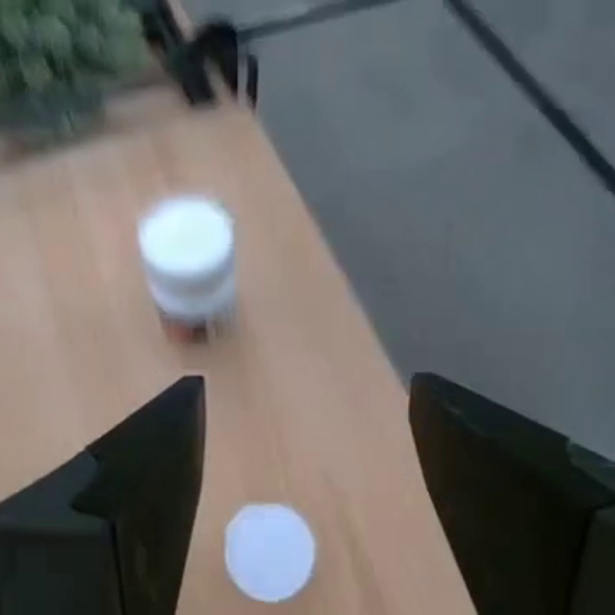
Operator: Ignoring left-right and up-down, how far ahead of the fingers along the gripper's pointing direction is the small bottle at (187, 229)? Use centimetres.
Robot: 9.9cm.
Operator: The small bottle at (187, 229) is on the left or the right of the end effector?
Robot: Left.
